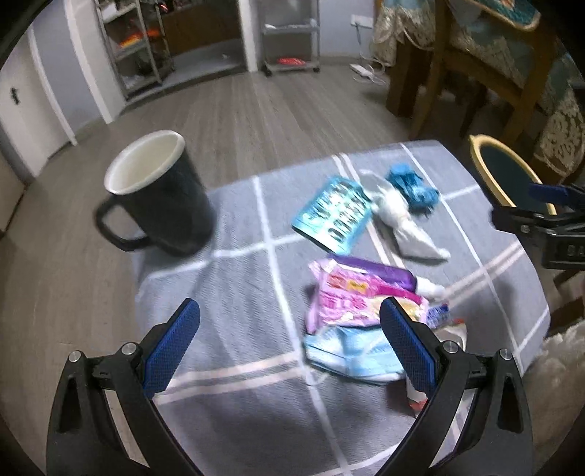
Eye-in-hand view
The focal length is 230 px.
Input: What distance separates the pink wrapper @ <351, 297> from the camera? A rough figure will do.
Output: About 177 millimeters
Input: Please tell me the depth of the point at <345, 49> as seen from the camera. A rough figure will do.
Output: About 1145 millimeters
Input: Is the point at <181, 219> nearer the camera than the point at <385, 323>, or is it the reverse?
Output: The point at <385, 323>
Input: Distance from camera to the point at <131, 391>: does it exceed 94 millimeters? Answer yes or no.
Output: No
Input: What distance separates the point at <457, 238> from the camera? A rough figure will do.
Output: About 230 millimeters
Input: Could you estimate how far the point at <339, 282> is from the camera? A rough figure will do.
Output: About 179 millimeters
Input: Let me know the depth of the point at <305, 300>. A rough figure will do.
Output: About 205 millimeters
Input: Measure the pink wrapper @ <351, 297> to the point at <181, 219>, straight line. A rough figure will do.
Output: About 166 millimeters
